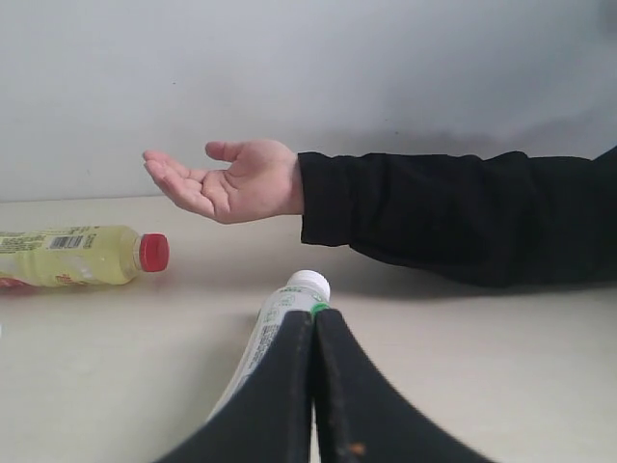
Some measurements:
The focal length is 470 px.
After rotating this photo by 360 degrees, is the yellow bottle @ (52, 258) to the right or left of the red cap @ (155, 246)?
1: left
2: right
1

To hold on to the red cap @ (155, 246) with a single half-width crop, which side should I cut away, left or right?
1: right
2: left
1

